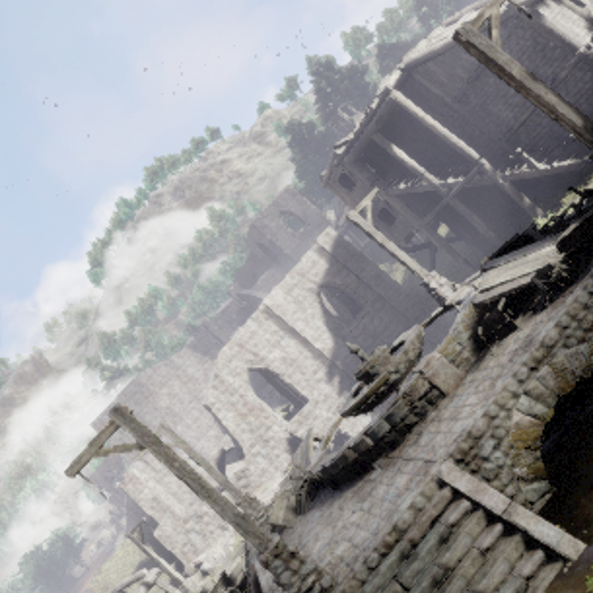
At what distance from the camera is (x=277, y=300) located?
37317 mm

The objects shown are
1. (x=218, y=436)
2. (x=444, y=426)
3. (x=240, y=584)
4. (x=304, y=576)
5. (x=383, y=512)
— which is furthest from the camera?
(x=218, y=436)

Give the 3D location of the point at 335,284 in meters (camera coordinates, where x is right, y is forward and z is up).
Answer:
(2.13, 38.38, 0.53)

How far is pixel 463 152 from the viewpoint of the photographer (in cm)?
2979

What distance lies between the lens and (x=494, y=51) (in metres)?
13.1

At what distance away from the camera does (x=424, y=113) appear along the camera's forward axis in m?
30.0

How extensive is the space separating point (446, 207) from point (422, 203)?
1343mm

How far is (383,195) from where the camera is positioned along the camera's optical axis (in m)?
33.4

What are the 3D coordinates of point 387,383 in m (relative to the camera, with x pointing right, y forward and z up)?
(2.10, 15.10, -2.16)

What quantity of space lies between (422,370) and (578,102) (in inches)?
779

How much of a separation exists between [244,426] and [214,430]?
65.8 feet

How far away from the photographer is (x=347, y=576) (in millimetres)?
9760

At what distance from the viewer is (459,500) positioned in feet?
32.2

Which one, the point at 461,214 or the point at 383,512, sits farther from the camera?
the point at 461,214

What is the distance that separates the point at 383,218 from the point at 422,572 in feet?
87.4

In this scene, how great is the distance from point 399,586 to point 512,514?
1.97 meters

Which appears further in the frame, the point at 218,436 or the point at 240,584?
the point at 218,436

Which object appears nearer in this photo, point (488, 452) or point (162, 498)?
point (488, 452)

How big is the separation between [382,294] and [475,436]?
91.9 feet

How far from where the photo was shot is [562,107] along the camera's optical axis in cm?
1305

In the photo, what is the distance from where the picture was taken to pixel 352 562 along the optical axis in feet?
34.0

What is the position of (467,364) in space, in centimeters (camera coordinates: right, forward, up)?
(361, 1391, -154)

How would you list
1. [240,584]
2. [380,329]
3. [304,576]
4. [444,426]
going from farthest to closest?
[380,329] > [240,584] > [444,426] > [304,576]
